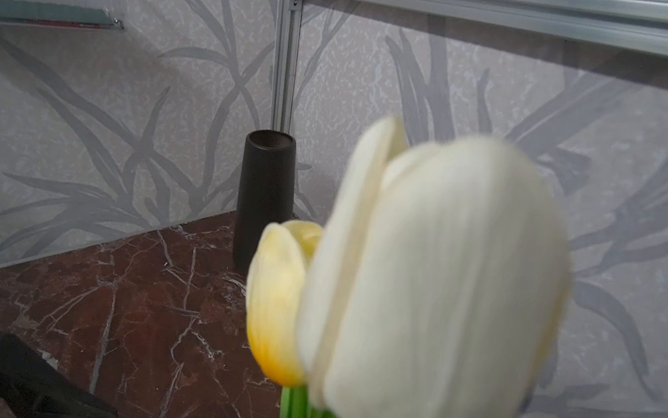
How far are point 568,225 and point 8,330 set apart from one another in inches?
27.21

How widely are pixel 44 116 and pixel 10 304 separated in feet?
0.912

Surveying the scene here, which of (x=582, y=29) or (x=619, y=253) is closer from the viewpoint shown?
(x=582, y=29)

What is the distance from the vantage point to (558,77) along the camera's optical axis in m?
0.391

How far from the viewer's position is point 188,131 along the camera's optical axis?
0.636m

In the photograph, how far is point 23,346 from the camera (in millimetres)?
160

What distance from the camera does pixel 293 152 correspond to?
47.7cm

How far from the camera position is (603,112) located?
37.1 cm

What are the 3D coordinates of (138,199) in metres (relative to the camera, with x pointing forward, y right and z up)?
(0.626, -0.401, 0.019)

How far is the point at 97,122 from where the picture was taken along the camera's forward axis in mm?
523

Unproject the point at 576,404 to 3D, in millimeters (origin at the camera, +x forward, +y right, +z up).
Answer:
(420, 270, -211)

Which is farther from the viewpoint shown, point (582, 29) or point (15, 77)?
point (15, 77)

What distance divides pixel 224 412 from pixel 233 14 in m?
0.601

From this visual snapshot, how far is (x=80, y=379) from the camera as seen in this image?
0.340 meters

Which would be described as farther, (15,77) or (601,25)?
(15,77)

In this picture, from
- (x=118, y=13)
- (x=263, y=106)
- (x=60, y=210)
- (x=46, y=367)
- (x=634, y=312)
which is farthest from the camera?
(x=263, y=106)

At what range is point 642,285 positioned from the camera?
0.369 m

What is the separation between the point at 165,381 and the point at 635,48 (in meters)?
0.534

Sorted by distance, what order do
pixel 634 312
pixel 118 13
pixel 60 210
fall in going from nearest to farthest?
pixel 634 312 < pixel 118 13 < pixel 60 210

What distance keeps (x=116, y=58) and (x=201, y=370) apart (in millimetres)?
477

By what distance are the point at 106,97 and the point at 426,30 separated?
0.499 metres

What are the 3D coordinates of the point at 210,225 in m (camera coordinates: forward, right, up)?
(0.637, -0.250, -0.031)

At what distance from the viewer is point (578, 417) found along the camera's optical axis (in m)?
0.421
